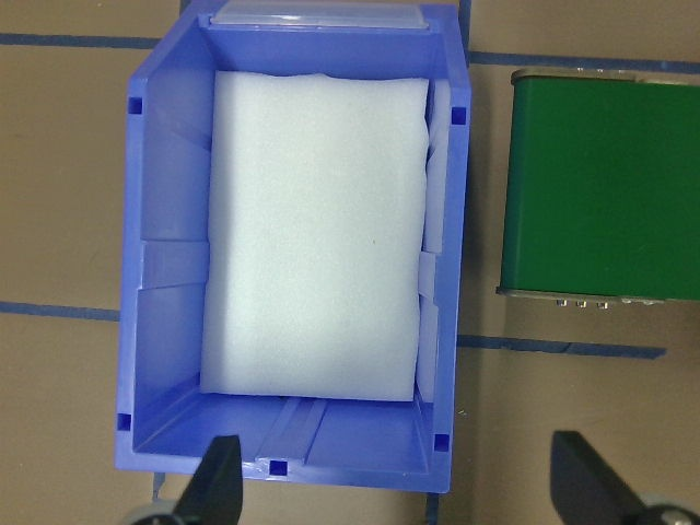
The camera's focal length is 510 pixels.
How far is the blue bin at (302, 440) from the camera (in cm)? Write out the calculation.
Actual span ≈ 30.0 cm
Opposite edges: (278, 479), (302, 28)
Span in pixels = √((302 - 278)² + (479 - 28)²) = 452 px
Depth = focal length · actual span / span in pixels = 510 · 30.0 / 452 = 33.8 cm
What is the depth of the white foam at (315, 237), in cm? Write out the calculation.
Actual span ≈ 24.7 cm
Opposite edges: (308, 395), (323, 75)
Span in pixels = √((323 - 308)² + (395 - 75)²) = 320 px
Depth = focal length · actual span / span in pixels = 510 · 24.7 / 320 = 39.4 cm
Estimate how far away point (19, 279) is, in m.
0.444
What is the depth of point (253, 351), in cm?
39.2
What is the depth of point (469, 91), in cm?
28.3
